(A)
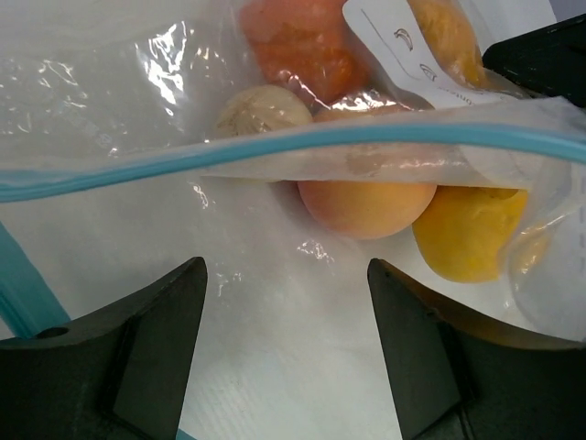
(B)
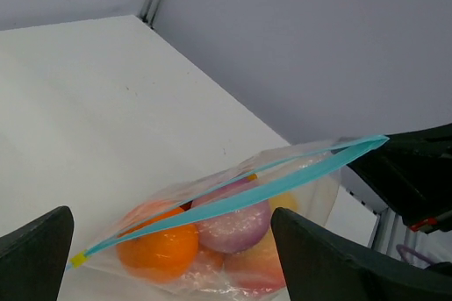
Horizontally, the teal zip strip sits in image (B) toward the right.
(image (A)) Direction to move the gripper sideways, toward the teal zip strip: left.
